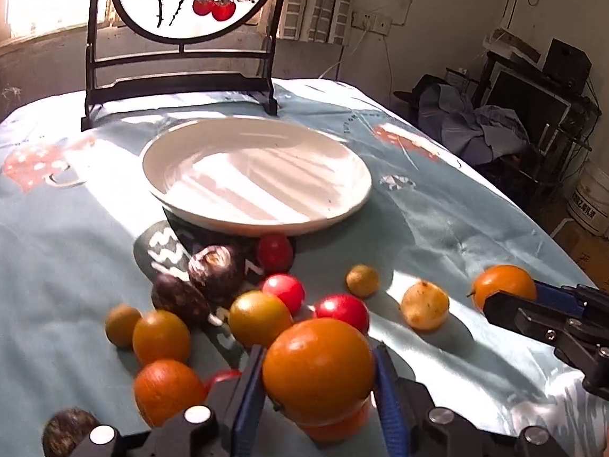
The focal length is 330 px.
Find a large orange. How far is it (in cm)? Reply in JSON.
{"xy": [319, 365], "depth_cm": 9.7}
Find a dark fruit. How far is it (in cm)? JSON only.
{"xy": [175, 296], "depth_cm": 18.7}
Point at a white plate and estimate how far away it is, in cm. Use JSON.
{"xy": [239, 176], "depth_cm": 35.1}
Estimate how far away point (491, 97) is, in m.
1.311
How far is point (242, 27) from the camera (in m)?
0.931
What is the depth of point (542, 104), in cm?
107.2
